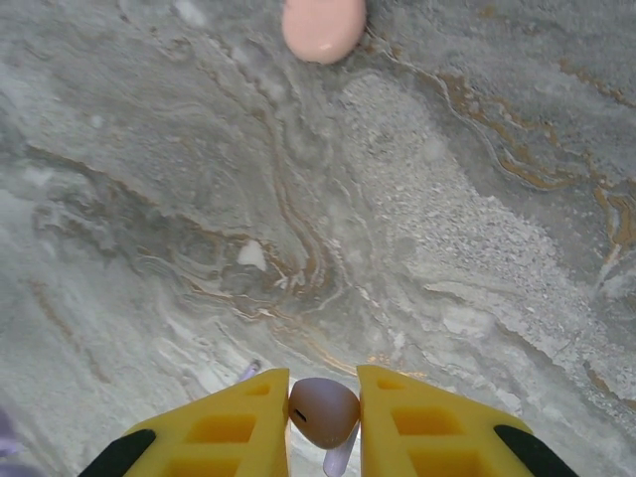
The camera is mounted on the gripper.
<question>what is distance of the salmon-pink disc at column 323, row 25 to the camera
No need to be exact.</question>
<answer>The depth is 21 centimeters.</answer>
<question>How far does the camera sit from pixel column 261, row 306? No need to be exact.</question>
<answer>About 25 centimeters.</answer>
<question>How far is it from pixel column 490, row 67 over to the salmon-pink disc at column 323, row 25? No need to be exact.</question>
<answer>roughly 9 centimeters</answer>
<question>Which is more close to camera, pixel column 42, row 103 or the table at column 478, row 199?</question>
<answer>That's the table at column 478, row 199.</answer>
<question>Depth of pixel column 112, row 208 from the viewer? No need to be exact.</question>
<answer>That's 30 centimeters.</answer>
<question>depth check: pixel column 583, row 457 vs pixel column 11, row 201, which is farther</question>
<answer>Pixel column 11, row 201.</answer>
